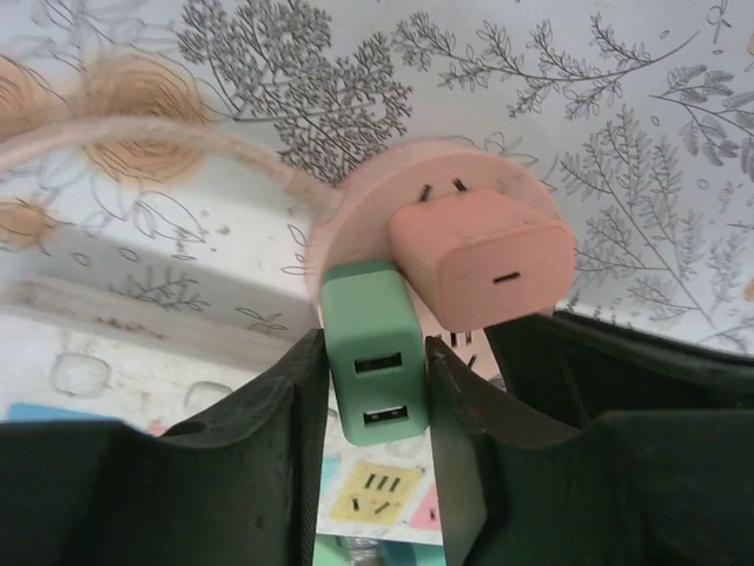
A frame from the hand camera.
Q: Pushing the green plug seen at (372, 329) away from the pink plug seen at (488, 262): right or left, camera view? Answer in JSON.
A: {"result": "left"}
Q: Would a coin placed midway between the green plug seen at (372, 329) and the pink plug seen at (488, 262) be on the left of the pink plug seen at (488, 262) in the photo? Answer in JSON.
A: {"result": "yes"}
